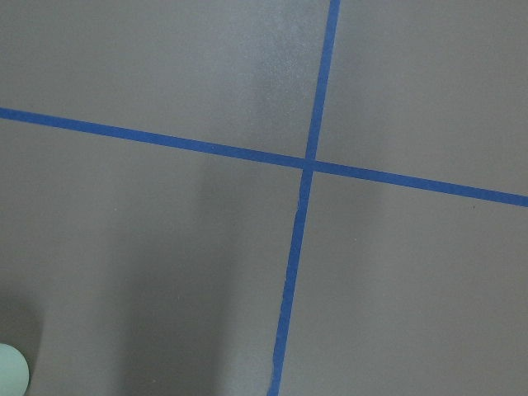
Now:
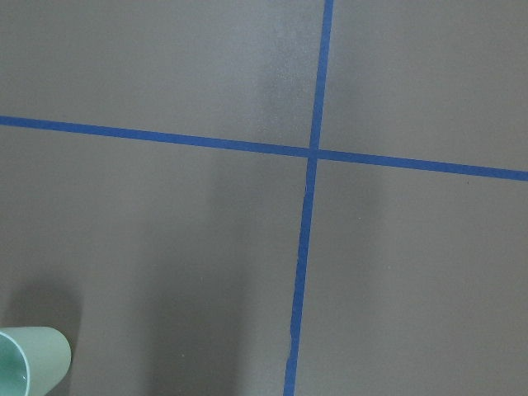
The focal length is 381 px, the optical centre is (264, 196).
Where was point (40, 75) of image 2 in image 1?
[4, 56]
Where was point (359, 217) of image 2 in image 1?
[354, 238]
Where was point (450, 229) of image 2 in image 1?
[451, 256]
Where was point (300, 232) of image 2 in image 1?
[290, 251]
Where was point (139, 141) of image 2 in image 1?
[115, 139]
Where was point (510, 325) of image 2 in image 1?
[505, 361]
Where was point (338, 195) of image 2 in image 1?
[333, 212]
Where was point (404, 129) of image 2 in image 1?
[409, 143]
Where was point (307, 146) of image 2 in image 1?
[302, 156]
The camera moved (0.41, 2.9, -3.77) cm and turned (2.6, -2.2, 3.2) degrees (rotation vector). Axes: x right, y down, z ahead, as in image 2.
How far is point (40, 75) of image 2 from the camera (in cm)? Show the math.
Same point in image 1: (4, 56)
Lens distortion: small
With the camera's turn undone = (4, 56) rotated by (-2.6, 2.2, -3.2) degrees = (22, 92)
Parallax in x = 22 - 40 = -18 px
Pixels from centre = 22 - 264 = -242 px
Depth = (focal length × move right - pixels from centre × move ahead) / parallax = (381 × 0.41 - (-242) × (-3.77)) / (-18) = (156.21 - 912.34) / (-18) = -756.13 / (-18) = 42.0 cm
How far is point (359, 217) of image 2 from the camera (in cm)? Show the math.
Same point in image 1: (354, 238)
Lens distortion: small
With the camera's turn undone = (354, 238) rotated by (-2.6, 2.2, -3.2) degrees = (373, 251)
Parallax in y = 251 - 217 = 34 px
Pixels from centre = 251 - 196 = 55 px
Depth = (focal length × move down - pixels from centre × move ahead) / parallax = (381 × 2.9 - 55 × (-3.77)) / 34 = (1104.9 - (-207.35)) / 34 = 1312.25 / 34 = 38.6 cm
